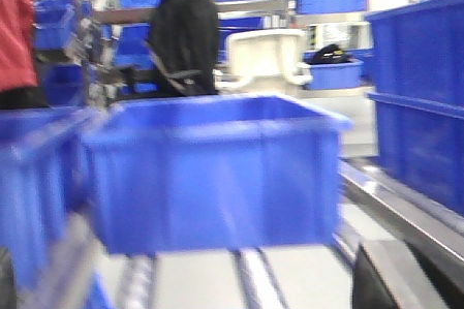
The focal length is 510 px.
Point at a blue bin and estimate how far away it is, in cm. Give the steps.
Pixel: (232, 173)
Opposite edges: (90, 180), (337, 165)
Apparent size = √((337 - 90)² + (180 - 165)²) = 247 px
Physical size ≈ 32.1 cm
Depth = focal length · physical size / apparent size = 510 · 32.1 / 247 = 66.3 cm
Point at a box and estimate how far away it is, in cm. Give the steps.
Pixel: (438, 54)
Opposite edges: (435, 0), (435, 100)
Apparent size = 100 - 0 = 100 px
Physical size ≈ 15.3 cm
Depth = focal length · physical size / apparent size = 510 · 15.3 / 100 = 78.0 cm
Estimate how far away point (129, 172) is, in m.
0.66
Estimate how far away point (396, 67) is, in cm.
92.8
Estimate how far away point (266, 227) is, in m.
0.68
